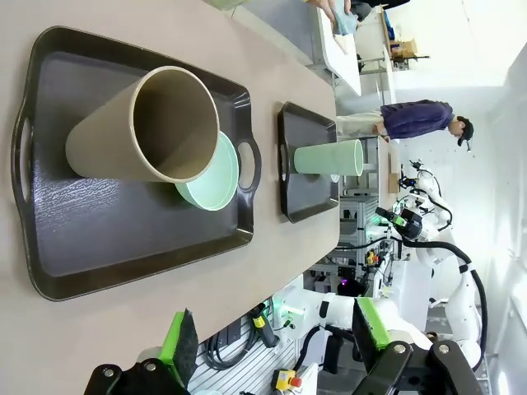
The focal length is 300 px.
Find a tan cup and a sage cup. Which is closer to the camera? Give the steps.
Tan cup: pixel (143, 125), depth ≈ 28.3 cm
Sage cup: pixel (328, 156), depth ≈ 68.2 cm
Depths: 28.3 < 68.2
Answer: tan cup
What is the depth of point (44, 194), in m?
0.25
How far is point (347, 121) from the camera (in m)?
2.67
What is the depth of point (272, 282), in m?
0.67
